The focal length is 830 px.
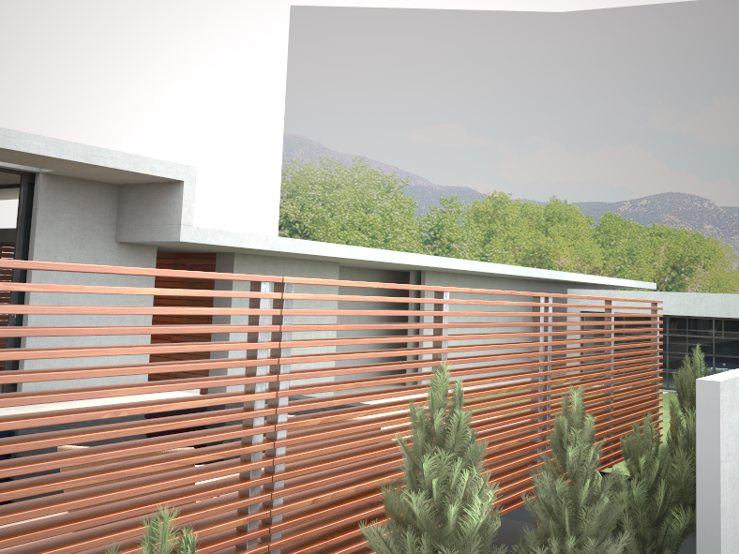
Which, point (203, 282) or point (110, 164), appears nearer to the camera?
point (110, 164)

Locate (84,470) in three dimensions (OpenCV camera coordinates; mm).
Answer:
(-1196, 807, 3583)

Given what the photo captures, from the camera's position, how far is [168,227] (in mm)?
12673

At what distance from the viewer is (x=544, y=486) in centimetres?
568

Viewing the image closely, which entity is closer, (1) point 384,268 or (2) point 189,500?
(2) point 189,500

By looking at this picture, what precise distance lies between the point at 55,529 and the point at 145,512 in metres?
0.45

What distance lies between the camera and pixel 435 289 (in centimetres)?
574

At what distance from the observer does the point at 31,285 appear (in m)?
3.20

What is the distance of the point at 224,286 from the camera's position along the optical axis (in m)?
15.7

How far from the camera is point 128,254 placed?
1359cm

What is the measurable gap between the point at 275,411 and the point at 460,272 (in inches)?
699

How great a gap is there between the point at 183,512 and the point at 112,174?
29.9 feet

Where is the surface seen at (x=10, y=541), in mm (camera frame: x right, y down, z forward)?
(-1329, 975, 3187)

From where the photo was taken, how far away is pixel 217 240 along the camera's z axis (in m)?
13.2

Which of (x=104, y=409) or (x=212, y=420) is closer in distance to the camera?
(x=104, y=409)

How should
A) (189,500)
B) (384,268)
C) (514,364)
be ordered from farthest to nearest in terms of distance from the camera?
1. (384,268)
2. (514,364)
3. (189,500)

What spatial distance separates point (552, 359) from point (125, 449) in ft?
16.2

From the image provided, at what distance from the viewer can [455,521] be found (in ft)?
13.8

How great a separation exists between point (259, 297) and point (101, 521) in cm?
128

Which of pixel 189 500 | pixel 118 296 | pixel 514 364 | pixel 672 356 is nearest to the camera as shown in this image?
pixel 189 500

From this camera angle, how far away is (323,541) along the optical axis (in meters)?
4.79

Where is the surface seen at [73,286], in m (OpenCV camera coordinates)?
(-1.19, 0.04, 3.36)

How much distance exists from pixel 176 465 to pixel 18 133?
7.76 meters
